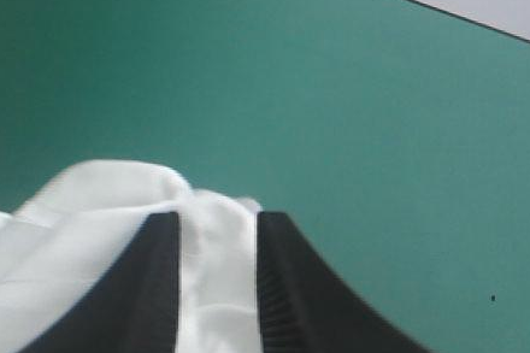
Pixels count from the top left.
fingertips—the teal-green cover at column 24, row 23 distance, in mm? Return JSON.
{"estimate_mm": 238}

